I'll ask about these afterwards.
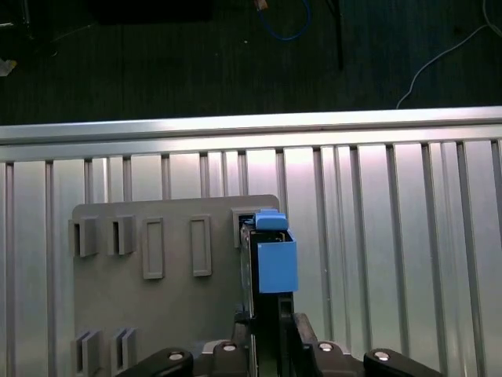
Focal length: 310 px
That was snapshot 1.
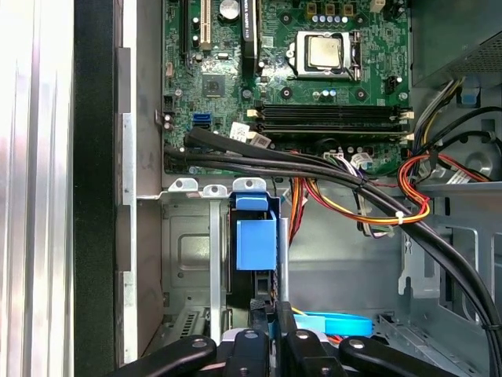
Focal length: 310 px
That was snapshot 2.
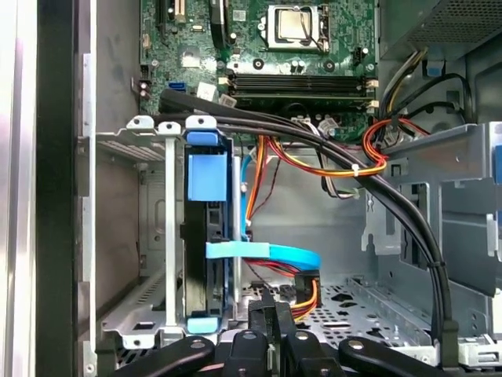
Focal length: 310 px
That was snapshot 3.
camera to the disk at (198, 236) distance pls 0.180 m.
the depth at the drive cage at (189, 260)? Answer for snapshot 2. 0.313 m.
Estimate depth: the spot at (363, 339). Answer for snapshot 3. 0.108 m.
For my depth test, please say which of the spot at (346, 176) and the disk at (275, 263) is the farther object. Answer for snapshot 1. The spot at (346, 176).
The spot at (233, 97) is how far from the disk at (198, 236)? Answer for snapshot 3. 0.156 m.
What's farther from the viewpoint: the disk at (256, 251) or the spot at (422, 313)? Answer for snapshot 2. The spot at (422, 313).
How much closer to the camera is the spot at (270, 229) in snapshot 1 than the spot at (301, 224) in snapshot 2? 0.160 m.
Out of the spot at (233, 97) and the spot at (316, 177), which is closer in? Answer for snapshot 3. The spot at (233, 97).
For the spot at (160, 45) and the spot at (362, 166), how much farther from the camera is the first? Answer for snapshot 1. 0.821 m.
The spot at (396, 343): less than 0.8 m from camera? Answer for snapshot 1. Yes.
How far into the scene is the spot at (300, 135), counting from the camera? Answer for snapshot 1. 0.329 m.
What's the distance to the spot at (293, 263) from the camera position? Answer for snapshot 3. 0.180 m.
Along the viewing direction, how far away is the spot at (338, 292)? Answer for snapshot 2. 0.323 m.
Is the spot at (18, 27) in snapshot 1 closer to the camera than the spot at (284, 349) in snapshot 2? No.
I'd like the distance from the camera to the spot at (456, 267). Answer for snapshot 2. 0.210 m.
